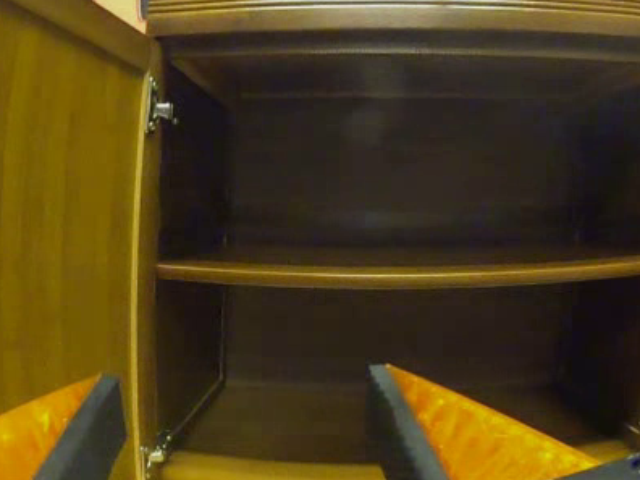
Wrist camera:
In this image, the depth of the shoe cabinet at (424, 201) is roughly 31 in.
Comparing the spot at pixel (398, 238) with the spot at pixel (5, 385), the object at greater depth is the spot at pixel (398, 238).
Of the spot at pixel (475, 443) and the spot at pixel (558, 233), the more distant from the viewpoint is the spot at pixel (558, 233).
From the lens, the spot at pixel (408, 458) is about 5 in away.
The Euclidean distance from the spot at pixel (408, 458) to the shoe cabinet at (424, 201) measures 28 in.
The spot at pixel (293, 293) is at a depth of 33 in.
